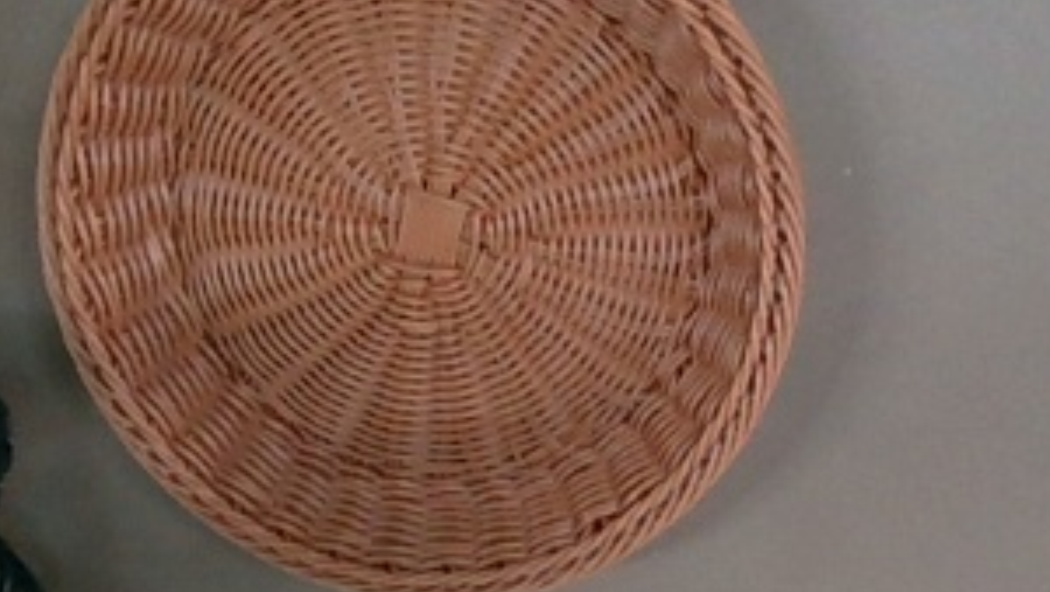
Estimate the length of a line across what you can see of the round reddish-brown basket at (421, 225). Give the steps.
Physical span ≈ 28.8 cm
Edge pixels: (40, 215), (799, 215)
Apparent span = 799 − 40 = 759 px
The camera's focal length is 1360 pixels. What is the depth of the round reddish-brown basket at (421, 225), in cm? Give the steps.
Depth = focal length × physical span / apparent span = 1360 × 28.8 / 759 = 51.6 cm
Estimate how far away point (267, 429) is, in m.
0.577
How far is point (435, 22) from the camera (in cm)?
52.7
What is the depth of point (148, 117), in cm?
53.1
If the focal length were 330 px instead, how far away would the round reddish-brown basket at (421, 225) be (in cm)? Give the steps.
Depth = focal length × physical span / apparent span = 330 × 28.8 / 759 = 12.5 cm
